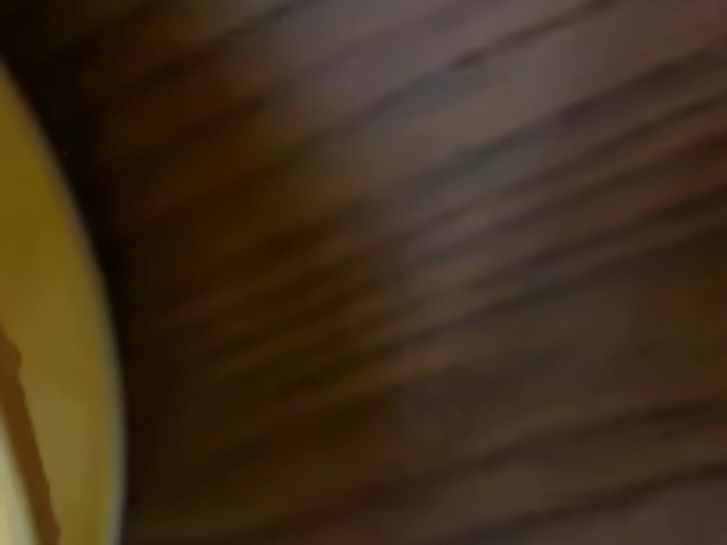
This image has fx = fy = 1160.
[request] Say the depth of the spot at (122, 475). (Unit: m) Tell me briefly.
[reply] It's about 0.188 m away.
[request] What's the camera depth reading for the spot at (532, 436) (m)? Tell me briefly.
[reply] The camera is 0.182 m from the spot at (532, 436).
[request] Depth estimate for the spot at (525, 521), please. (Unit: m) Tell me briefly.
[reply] About 0.184 m.
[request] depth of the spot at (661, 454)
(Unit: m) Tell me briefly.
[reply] 0.181 m from the camera.
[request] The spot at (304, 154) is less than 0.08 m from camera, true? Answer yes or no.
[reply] no
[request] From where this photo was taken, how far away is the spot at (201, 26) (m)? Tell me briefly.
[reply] Close to 0.177 m.
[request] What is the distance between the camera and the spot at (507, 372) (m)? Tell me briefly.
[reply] 0.181 m, roughly.
